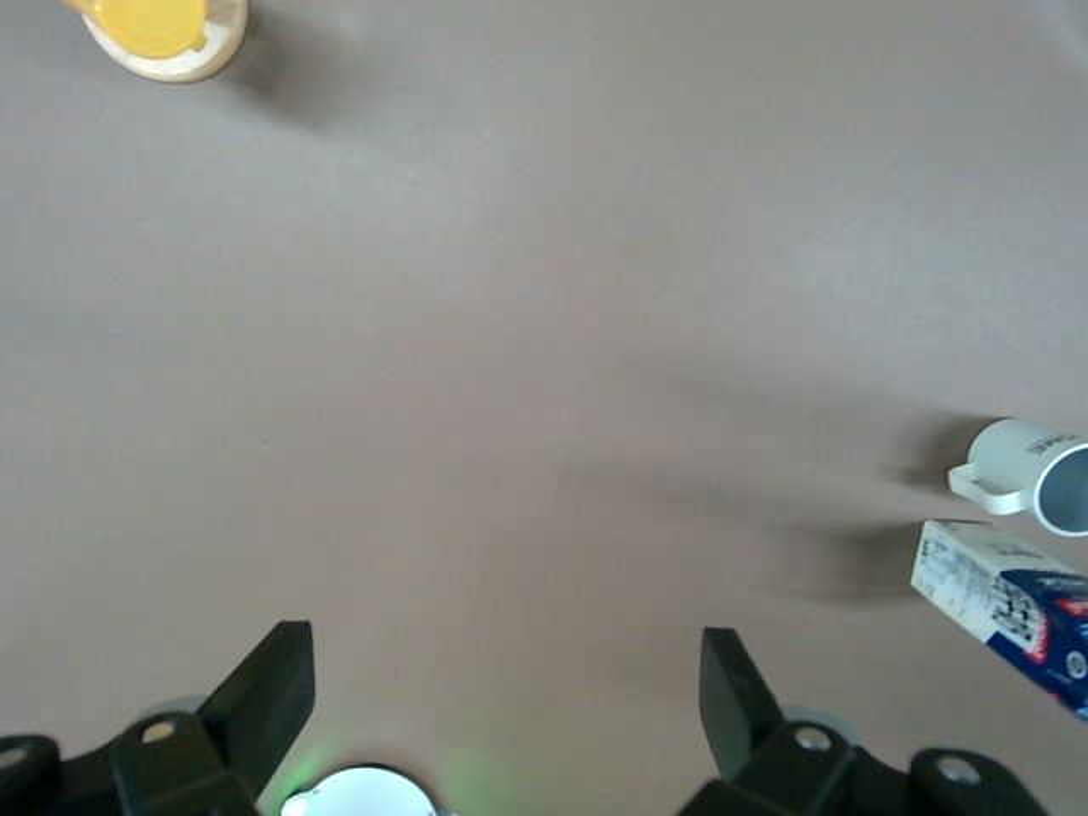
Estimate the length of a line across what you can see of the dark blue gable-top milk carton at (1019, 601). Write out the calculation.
Actual size ≈ 9.1 cm
Endpoints: (987, 644), (1052, 559)
Apparent size = √((1052 - 987)² + (644 - 559)²) = 107 px
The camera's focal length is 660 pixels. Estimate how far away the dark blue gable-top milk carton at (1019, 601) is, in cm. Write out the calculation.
Distance = focal length × actual size / apparent size = 660 × 9.1 / 107 = 56.1 cm
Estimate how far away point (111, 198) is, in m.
0.567
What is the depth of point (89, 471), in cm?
62.5
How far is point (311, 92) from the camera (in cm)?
55.0
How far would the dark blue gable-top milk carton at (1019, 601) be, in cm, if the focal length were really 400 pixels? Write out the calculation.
Distance = focal length × actual size / apparent size = 400 × 9.1 / 107 = 34.0 cm
